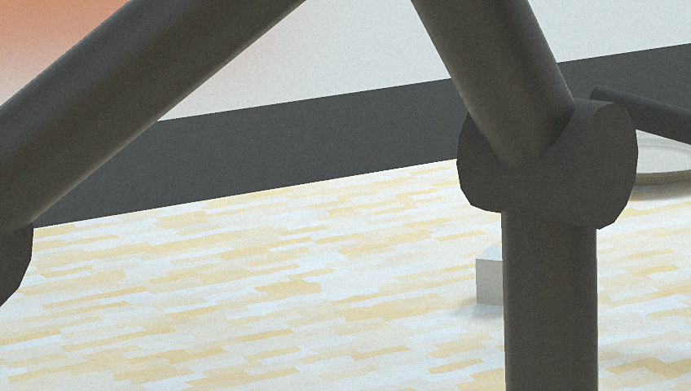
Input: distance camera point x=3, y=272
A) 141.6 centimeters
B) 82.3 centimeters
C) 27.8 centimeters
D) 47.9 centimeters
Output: B
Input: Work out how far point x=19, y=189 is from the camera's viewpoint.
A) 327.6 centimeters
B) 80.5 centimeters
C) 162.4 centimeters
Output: B
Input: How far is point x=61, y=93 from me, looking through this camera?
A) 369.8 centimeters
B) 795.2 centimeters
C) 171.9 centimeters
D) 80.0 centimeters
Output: D
